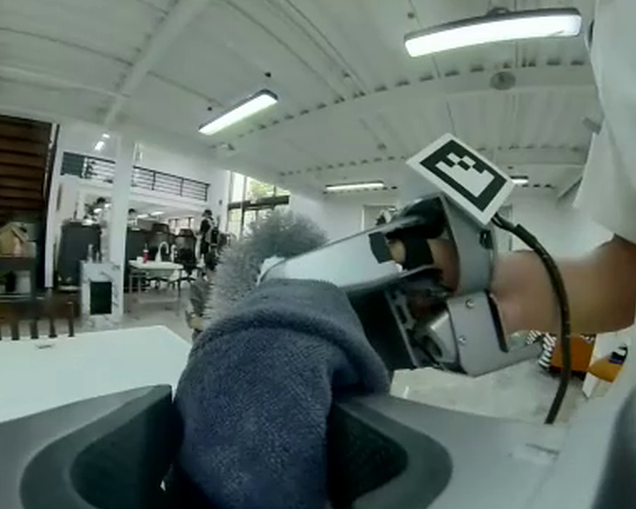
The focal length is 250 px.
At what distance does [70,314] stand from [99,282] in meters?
1.728

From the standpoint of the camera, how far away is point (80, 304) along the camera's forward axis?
205.8 centimetres

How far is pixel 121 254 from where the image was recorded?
8.447ft

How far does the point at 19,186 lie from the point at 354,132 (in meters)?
5.110

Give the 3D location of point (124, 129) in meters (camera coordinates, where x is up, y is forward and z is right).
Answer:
(1.768, 2.524, -2.485)

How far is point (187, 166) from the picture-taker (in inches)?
173.39

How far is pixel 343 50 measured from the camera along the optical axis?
1926 mm

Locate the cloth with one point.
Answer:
(261, 454)

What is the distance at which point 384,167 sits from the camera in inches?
178.32

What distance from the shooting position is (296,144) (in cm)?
383.9

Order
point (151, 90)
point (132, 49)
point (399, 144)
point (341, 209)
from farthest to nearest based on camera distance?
point (341, 209), point (399, 144), point (151, 90), point (132, 49)

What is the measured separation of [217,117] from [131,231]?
6.628 feet

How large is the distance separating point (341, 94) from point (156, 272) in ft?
11.134

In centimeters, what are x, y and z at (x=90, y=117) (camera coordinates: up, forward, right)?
(184.3, 212.3, -274.1)

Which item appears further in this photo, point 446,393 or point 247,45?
point 446,393

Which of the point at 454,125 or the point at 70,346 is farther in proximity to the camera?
the point at 454,125

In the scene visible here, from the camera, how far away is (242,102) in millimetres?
2239

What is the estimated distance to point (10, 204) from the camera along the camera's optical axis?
1.968 metres
